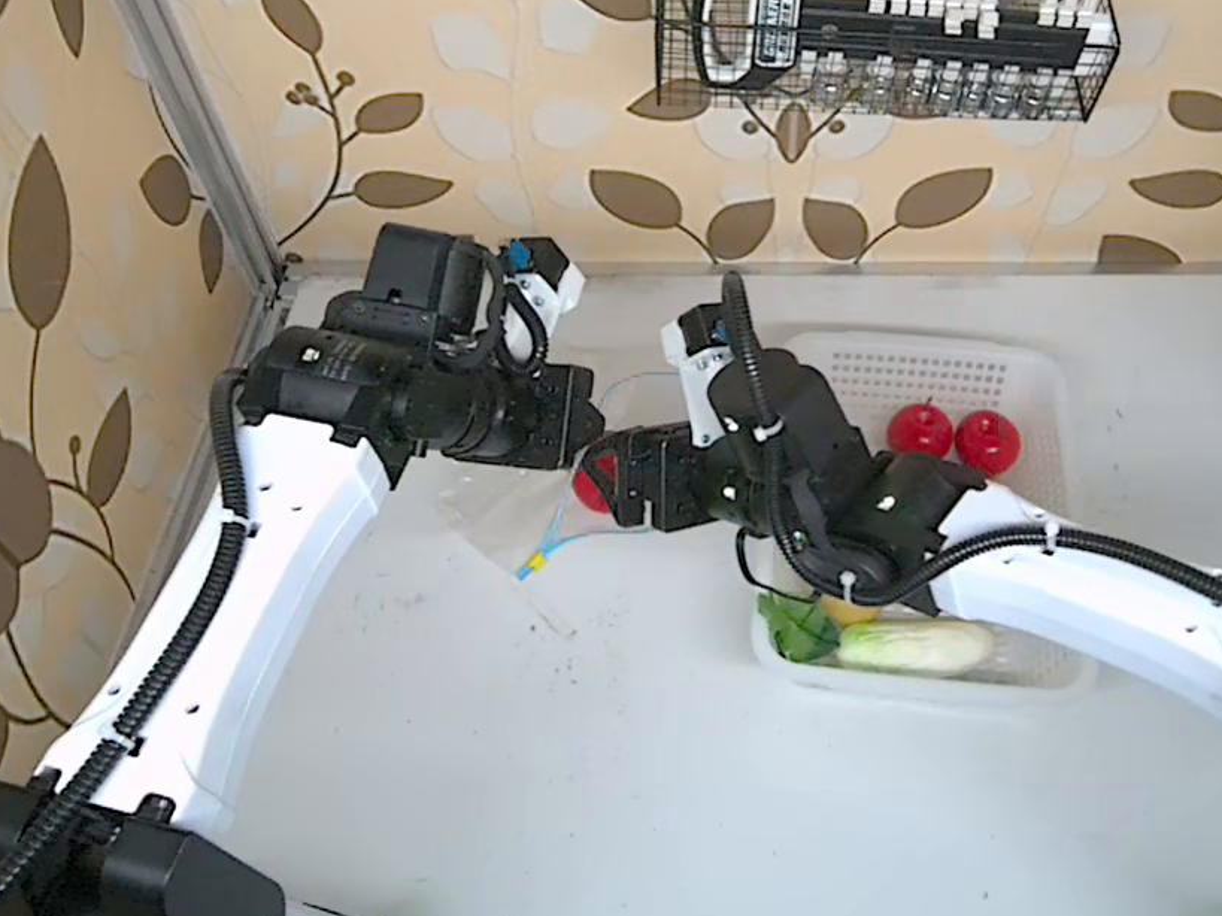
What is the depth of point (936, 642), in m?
0.893
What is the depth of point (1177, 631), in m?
0.502
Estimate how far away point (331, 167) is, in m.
1.163
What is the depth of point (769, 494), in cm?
63.2
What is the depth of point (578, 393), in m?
0.672
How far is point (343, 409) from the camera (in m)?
0.516
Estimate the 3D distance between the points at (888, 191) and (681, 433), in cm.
55.9
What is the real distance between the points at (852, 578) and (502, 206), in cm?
73.8
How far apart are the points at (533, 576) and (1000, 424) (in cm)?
49.2
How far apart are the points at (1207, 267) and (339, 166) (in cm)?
96.7
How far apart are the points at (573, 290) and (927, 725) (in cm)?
46.4
